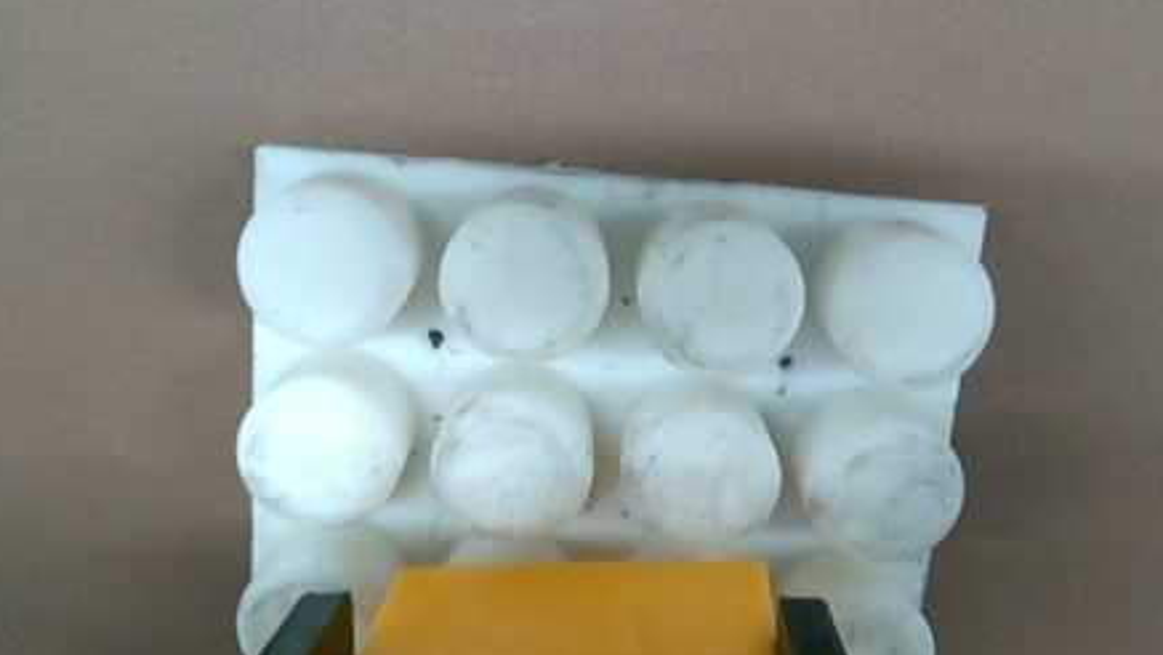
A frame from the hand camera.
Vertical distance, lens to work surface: 18.4 cm.
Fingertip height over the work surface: 3.8 cm.
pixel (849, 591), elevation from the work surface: 2.0 cm.
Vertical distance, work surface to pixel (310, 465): 2.4 cm.
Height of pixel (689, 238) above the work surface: 2.0 cm.
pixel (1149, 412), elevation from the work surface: 0.0 cm.
